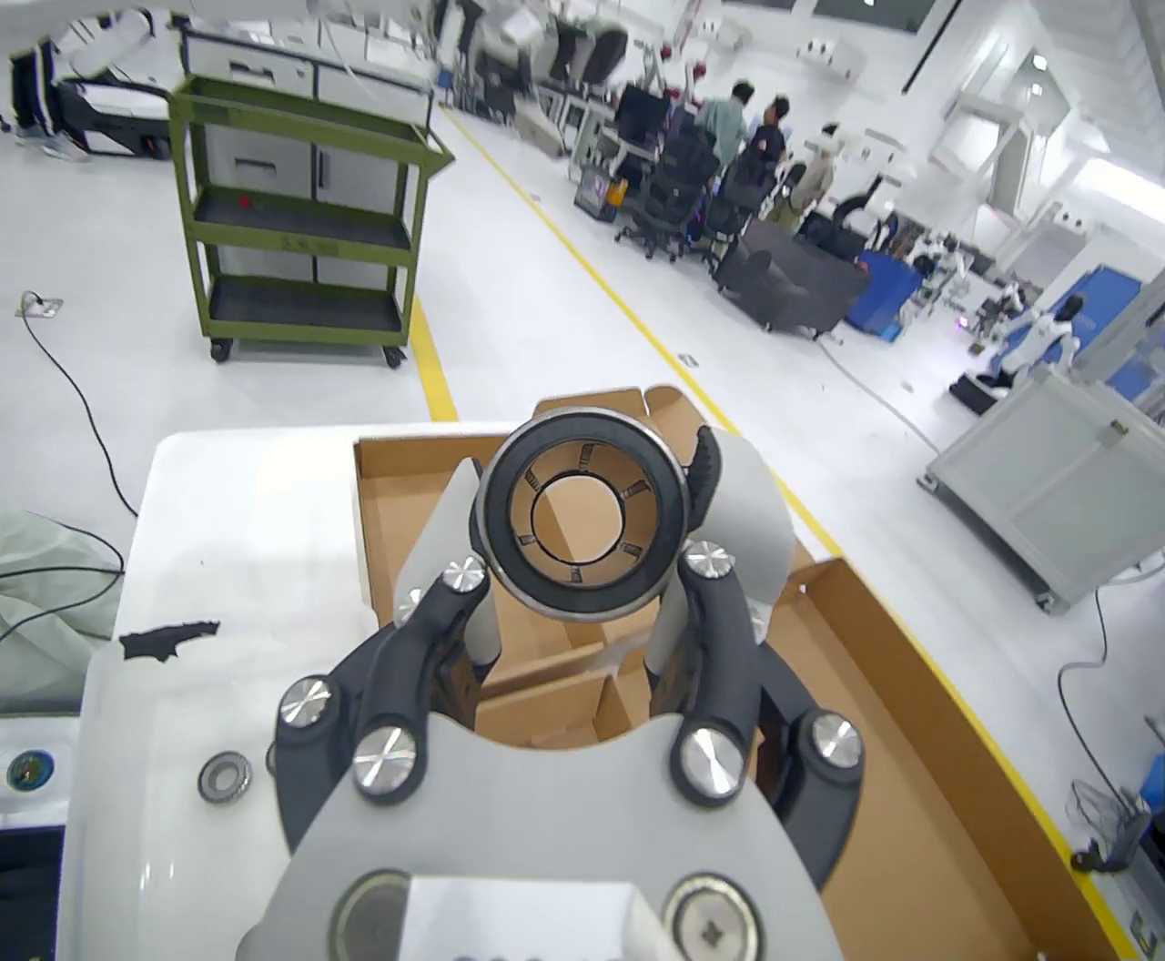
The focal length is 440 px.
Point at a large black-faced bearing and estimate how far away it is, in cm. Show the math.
Position in the image: (612, 449)
Endpoints: (541, 613), (621, 414)
Span in pixels = √((621 - 541)² + (613 - 414)²) = 214 px
True span ≈ 5.2 cm
Distance = focal length × true span / span in pixels = 440 × 5.2 / 214 = 10.7 cm
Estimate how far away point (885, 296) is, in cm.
361.3
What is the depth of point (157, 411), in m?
1.203
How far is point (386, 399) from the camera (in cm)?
152.0
